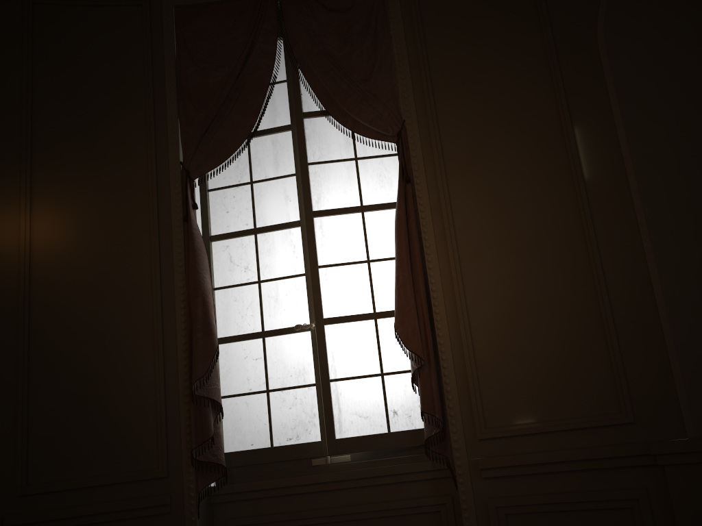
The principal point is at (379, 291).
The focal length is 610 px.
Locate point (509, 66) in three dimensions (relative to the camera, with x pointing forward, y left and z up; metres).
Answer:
(3.07, -0.66, 1.13)

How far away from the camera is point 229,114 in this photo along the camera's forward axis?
3.48 meters

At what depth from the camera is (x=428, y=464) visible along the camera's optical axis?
122 inches

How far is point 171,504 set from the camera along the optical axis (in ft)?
9.96

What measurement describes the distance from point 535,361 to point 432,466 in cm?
78

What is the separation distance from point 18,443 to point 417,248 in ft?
7.16

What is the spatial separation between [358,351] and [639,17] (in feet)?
7.12

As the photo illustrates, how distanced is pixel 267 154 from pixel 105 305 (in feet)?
4.19

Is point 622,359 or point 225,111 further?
point 225,111

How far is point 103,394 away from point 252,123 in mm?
1699

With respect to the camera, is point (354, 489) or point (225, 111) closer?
point (354, 489)

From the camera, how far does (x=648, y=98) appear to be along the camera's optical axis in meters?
2.89

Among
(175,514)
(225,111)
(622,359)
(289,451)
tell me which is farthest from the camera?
(225,111)

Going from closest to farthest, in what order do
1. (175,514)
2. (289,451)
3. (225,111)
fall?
(175,514)
(289,451)
(225,111)

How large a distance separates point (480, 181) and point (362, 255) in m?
0.77

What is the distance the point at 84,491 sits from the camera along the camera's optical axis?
3.00 m

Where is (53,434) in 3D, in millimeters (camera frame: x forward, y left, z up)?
(3032, 1626, -716)

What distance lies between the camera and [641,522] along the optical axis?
2470 mm

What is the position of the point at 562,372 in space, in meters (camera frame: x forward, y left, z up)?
(2.73, -0.82, -0.37)

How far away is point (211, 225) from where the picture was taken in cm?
365

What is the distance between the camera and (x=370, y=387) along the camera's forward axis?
3.21 meters

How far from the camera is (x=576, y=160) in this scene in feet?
9.20

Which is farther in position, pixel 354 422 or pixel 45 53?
pixel 45 53
